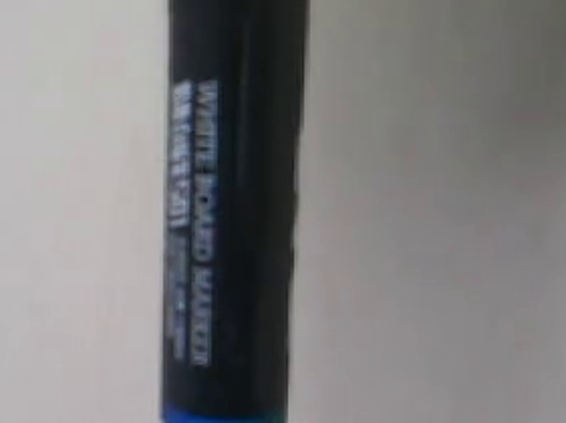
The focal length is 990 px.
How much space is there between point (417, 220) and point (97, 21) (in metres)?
0.077

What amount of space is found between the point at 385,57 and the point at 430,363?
0.149 feet

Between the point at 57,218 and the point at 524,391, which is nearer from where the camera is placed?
the point at 524,391

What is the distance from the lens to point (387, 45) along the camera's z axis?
14.7cm

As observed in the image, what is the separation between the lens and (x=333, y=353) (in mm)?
156

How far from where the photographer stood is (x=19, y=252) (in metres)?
0.204

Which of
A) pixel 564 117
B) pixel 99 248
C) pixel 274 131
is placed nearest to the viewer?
pixel 274 131

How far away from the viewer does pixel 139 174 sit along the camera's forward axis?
0.181m

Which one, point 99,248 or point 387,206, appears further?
point 99,248

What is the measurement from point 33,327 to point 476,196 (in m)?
0.104

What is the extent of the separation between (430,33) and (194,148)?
63 millimetres

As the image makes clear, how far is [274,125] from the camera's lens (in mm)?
91

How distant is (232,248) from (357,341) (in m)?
0.066

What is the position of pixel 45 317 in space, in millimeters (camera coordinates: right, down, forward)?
(-49, 22, 200)

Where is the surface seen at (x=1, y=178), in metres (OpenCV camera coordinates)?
(-0.059, -0.007, 0.206)

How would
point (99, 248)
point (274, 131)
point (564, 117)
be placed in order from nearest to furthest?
point (274, 131), point (564, 117), point (99, 248)

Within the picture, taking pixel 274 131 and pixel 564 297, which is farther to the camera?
pixel 564 297

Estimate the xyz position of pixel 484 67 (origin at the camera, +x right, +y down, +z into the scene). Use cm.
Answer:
(2.7, -2.0, 13.8)

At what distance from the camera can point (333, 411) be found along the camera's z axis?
0.513 feet

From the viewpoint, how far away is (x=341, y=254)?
0.505 ft

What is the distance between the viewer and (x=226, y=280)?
0.092m

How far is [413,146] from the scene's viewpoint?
14.6 centimetres
